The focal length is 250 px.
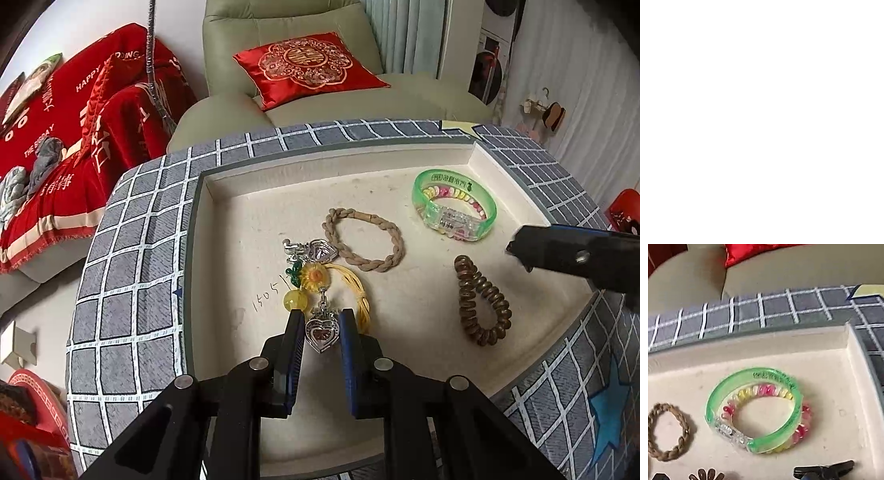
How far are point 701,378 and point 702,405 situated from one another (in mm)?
34

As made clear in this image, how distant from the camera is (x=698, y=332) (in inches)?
12.17

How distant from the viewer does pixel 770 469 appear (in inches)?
6.51

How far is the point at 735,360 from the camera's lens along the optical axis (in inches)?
9.79

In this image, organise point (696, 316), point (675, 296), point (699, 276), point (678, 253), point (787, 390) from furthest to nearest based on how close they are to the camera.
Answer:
point (678, 253) > point (699, 276) > point (675, 296) > point (696, 316) > point (787, 390)

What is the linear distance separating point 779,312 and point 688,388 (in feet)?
0.476

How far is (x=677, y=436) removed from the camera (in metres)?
0.197

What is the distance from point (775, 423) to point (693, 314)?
21.9cm

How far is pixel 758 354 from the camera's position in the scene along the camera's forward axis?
244 millimetres

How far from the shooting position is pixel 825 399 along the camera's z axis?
202 mm

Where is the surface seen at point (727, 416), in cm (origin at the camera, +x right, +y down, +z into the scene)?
(-3.2, 4.5, 19.6)

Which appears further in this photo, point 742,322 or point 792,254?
point 792,254

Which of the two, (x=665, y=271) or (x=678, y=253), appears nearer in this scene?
(x=665, y=271)

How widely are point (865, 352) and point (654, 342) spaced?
26.9cm

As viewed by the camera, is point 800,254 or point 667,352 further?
point 800,254

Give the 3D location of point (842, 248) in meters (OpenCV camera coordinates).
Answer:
(0.218, -0.326, 0.613)

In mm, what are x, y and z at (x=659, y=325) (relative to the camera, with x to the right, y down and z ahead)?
(-156, -60, 342)

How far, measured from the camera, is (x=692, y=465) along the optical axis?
0.176 m

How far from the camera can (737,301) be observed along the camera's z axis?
34.0cm

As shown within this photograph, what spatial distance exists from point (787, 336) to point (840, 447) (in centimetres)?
11.1

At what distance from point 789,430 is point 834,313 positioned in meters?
0.174

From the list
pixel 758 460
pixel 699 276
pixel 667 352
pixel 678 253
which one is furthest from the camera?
pixel 678 253

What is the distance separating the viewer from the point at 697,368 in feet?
0.829
